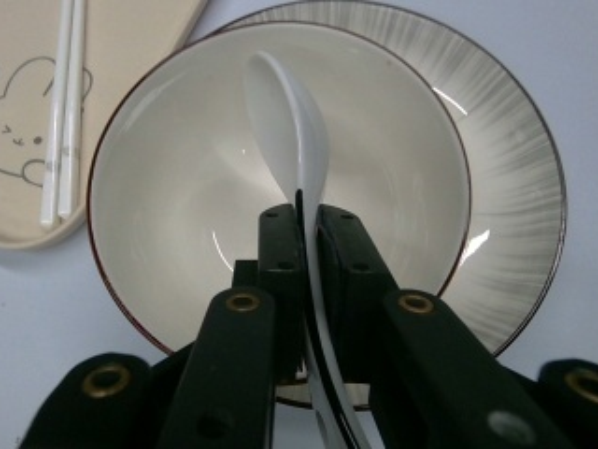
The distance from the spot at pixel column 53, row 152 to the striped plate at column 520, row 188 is 220 millimeters.
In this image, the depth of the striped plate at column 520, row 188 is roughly 176 millimeters.
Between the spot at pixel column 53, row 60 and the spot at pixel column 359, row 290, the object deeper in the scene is the spot at pixel column 53, row 60.
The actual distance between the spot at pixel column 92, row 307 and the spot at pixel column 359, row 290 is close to 150 millimeters.
